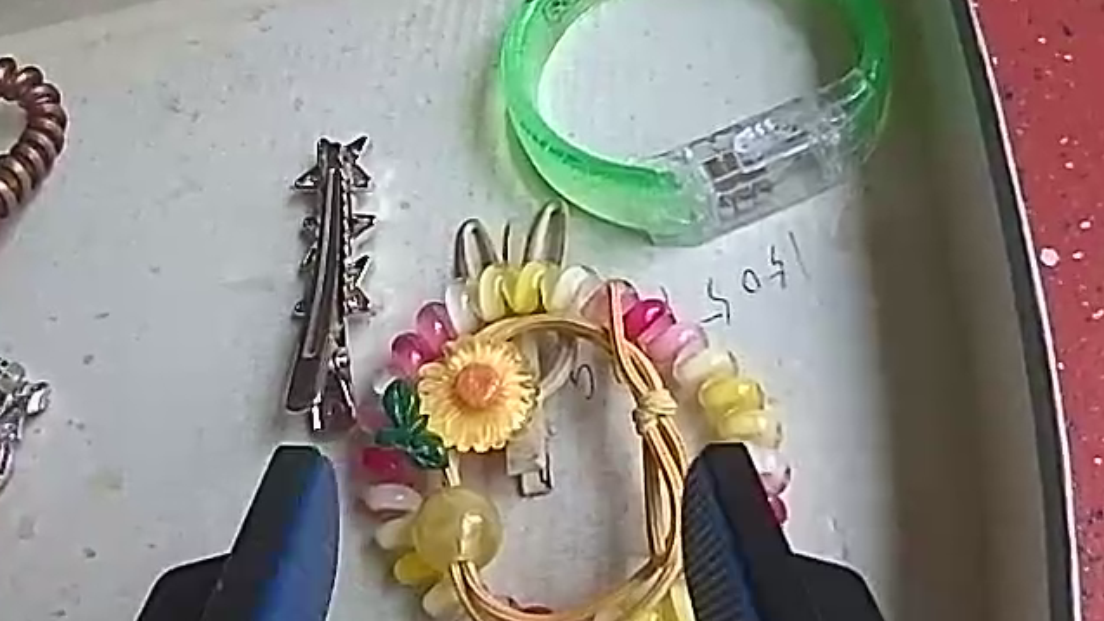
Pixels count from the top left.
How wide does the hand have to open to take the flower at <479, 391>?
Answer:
1.8 centimetres
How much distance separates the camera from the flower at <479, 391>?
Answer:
16.3 centimetres
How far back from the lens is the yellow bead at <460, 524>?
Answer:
15.3 centimetres
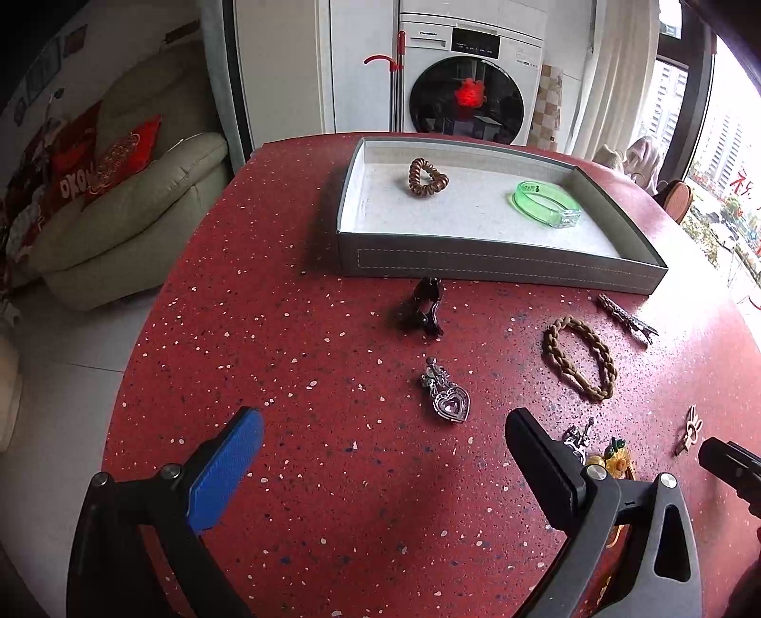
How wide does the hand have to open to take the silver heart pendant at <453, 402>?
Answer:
1.8 centimetres
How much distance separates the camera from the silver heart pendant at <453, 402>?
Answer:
14.0 centimetres
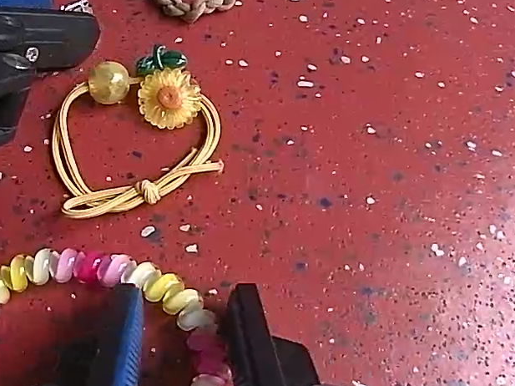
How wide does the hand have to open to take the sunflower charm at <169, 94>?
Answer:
1.9 centimetres
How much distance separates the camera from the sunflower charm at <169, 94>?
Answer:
15.3 centimetres
